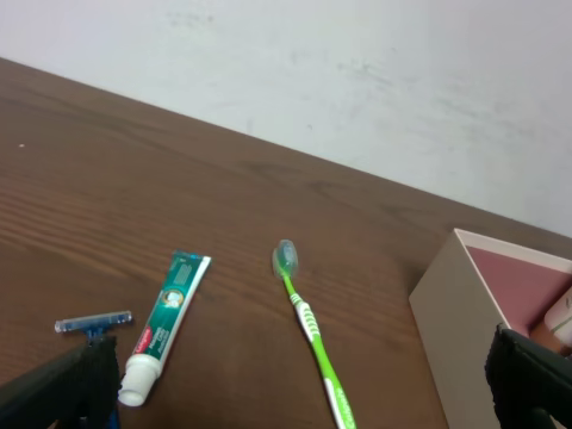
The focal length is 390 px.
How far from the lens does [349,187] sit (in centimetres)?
56.6

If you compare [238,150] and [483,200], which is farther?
[483,200]

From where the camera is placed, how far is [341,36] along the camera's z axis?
0.526m

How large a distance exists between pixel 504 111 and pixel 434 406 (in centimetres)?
45.2

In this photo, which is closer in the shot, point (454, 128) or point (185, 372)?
point (185, 372)

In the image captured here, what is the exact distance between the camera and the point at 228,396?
254 mm

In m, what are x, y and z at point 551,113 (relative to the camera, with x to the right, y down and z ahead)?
(0.390, -0.148, 0.553)

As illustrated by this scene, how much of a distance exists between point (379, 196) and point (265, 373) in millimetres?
363

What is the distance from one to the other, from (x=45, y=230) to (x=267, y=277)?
19.3 centimetres

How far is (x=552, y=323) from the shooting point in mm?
368

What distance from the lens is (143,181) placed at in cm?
43.0

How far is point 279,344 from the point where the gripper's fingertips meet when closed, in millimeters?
216

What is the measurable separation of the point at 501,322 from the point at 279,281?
0.604ft

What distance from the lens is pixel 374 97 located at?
566mm

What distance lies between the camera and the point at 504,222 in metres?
0.628

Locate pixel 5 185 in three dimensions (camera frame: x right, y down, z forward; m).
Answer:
(-0.260, -0.027, 0.363)

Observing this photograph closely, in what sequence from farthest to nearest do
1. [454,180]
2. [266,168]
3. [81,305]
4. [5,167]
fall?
[454,180]
[266,168]
[5,167]
[81,305]

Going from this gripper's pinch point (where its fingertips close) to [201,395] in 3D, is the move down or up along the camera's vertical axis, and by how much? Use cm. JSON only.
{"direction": "down", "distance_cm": 8.3}

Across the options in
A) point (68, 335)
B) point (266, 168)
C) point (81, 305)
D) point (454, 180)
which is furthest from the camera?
point (454, 180)

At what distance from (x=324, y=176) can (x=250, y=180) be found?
124 mm

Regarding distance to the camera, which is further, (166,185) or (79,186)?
(166,185)

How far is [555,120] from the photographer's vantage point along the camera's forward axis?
0.558 metres

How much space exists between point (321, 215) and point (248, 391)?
10.16 inches

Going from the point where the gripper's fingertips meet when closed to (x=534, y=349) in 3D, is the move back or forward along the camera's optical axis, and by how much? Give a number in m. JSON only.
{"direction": "back", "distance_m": 0.019}

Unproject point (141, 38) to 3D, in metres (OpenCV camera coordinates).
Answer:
(-0.206, -0.251, 0.555)

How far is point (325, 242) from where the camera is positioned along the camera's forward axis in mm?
433

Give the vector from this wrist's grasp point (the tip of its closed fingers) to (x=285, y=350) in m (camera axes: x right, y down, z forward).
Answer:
(-0.002, 0.071, 0.202)
